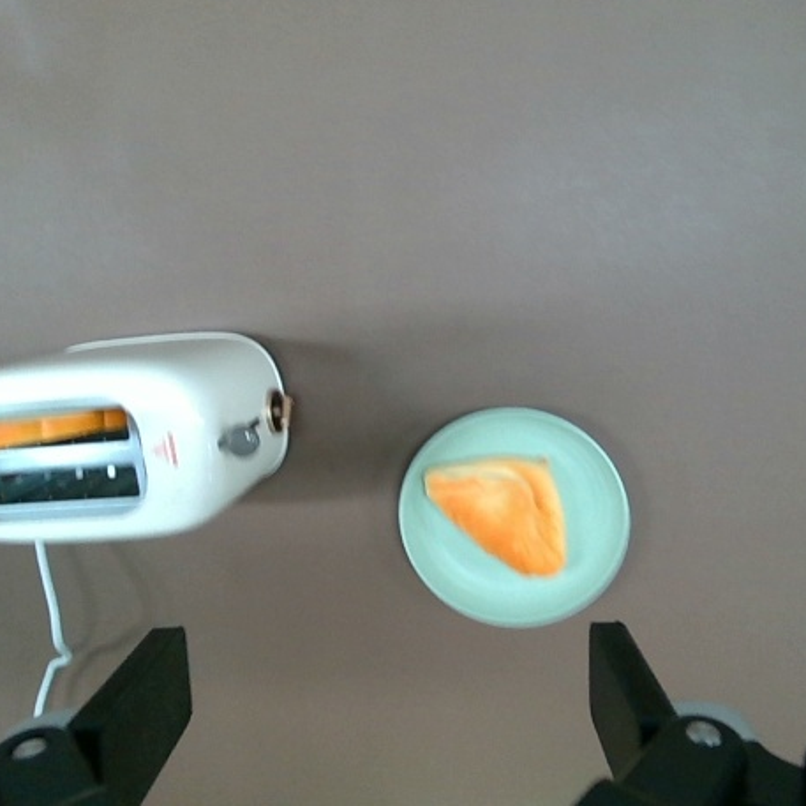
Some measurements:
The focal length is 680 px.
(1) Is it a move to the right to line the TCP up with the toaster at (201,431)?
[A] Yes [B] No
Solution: [B] No
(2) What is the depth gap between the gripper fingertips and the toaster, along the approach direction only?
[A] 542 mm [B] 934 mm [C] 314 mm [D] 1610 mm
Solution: [C] 314 mm
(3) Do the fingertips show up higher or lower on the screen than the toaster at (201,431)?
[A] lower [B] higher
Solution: [A] lower
